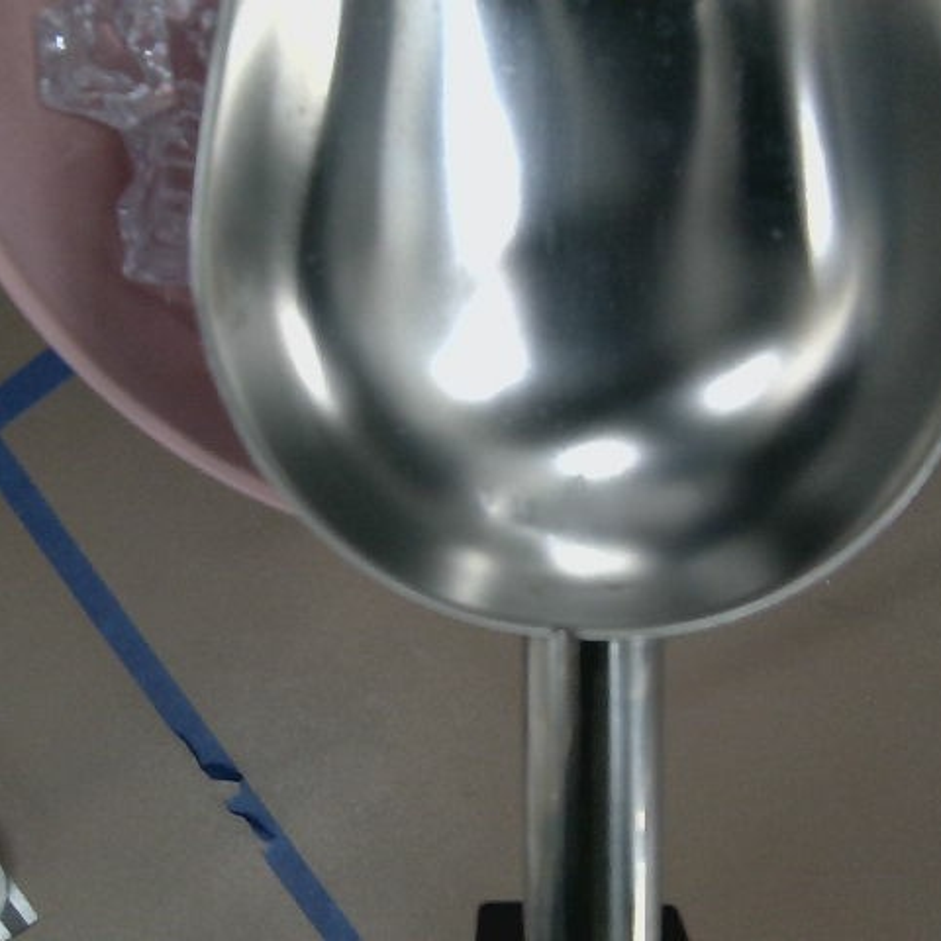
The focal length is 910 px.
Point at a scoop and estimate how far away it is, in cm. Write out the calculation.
Position in the image: (593, 298)
Endpoints: (263, 470), (928, 470)
Span in the image = 928 - 263 = 665 px
True span ≈ 8.7 cm
Depth = focal length × true span / span in the image = 910 × 8.7 / 665 = 11.9 cm
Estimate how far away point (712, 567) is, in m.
0.114
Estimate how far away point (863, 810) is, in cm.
24.9
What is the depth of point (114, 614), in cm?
26.1
